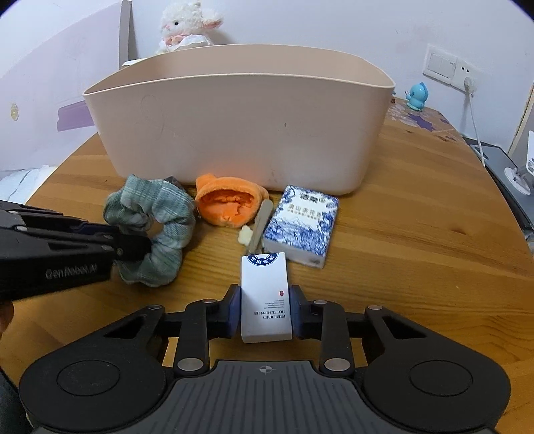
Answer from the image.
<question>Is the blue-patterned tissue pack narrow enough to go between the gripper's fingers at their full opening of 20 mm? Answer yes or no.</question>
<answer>no</answer>
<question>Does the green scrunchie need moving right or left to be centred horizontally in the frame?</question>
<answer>right</answer>
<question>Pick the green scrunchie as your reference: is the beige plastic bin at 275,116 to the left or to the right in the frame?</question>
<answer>right</answer>
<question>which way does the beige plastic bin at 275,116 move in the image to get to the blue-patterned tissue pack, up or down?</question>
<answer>down</answer>
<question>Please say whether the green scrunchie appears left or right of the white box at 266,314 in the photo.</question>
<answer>left</answer>
